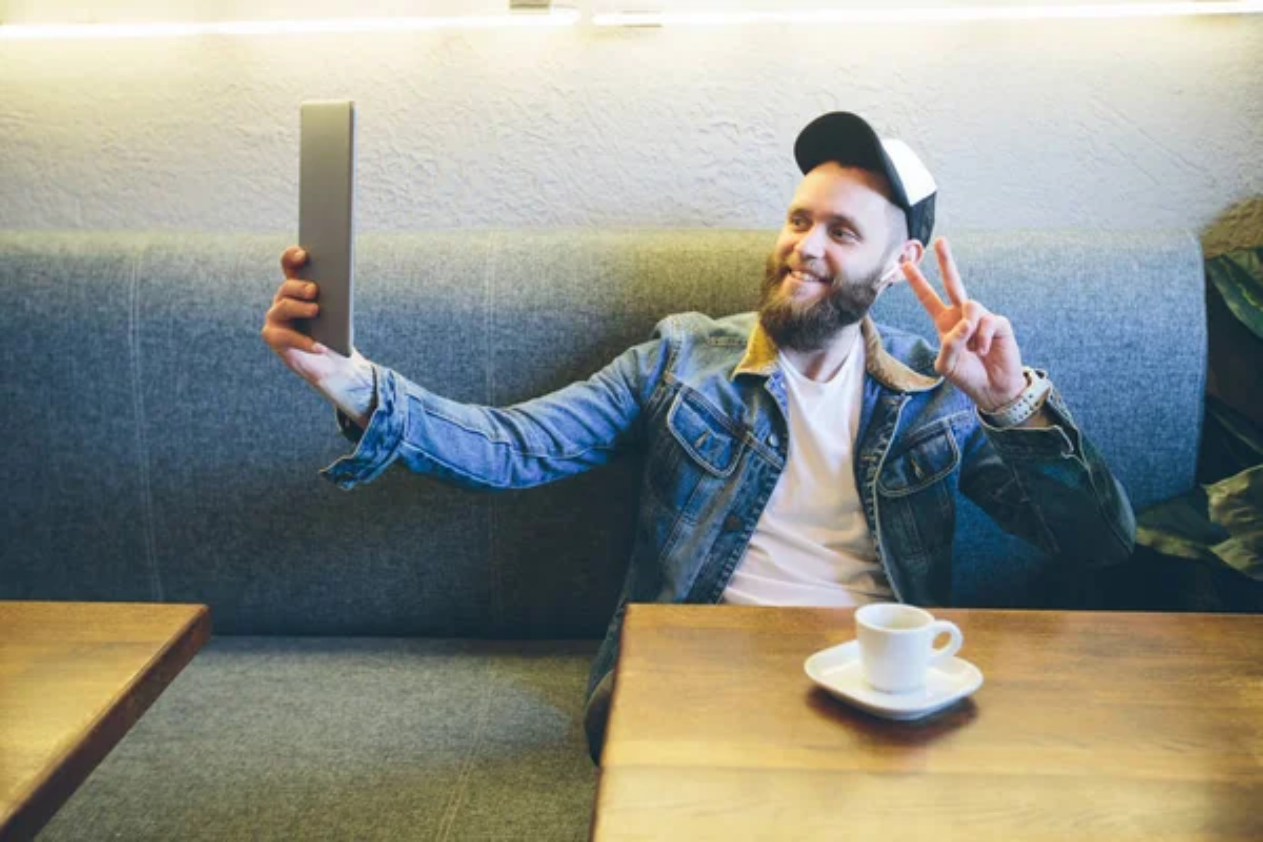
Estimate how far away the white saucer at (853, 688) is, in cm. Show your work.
Endpoints: (802, 664), (977, 691)
True size ≈ 14.3 cm
Size in the image = √((977 − 802)² + (691 − 664)²) = 177 px
Focal length ≈ 1190 px
Depth = focal length × true size ÷ size in the image = 1190 × 14.3 ÷ 177 = 96.1 cm
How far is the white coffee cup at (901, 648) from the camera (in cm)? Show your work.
Endpoints: (856, 639), (963, 639)
True size ≈ 8.5 cm
Size in the image = 963 − 856 = 107 px
Depth = focal length × true size ÷ size in the image = 1190 × 8.5 ÷ 107 = 94.5 cm
